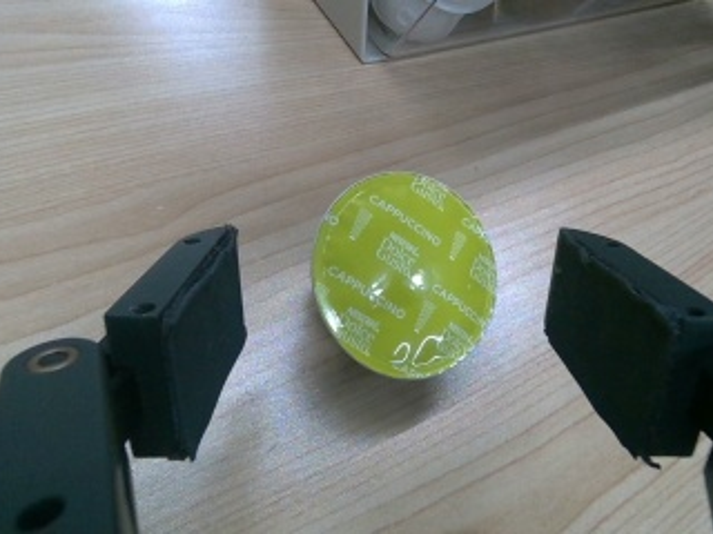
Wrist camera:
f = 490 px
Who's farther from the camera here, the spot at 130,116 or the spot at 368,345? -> The spot at 130,116
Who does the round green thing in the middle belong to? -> The photo doesn't show who owns it, so I can't tell.
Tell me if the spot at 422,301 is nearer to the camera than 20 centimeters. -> Yes
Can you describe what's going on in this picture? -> A shiny green capsule printed with the word "CAPPUCCINO" sits on a pale wood-grain surface. Two black gripper fingers stand on either side of it, and part of a clear-sided container with white items inside is visible at the top.
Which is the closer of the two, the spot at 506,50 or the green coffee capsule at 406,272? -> The green coffee capsule at 406,272
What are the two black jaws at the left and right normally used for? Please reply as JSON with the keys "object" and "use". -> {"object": "black gripper jaws", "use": "grasping and holding objects"}
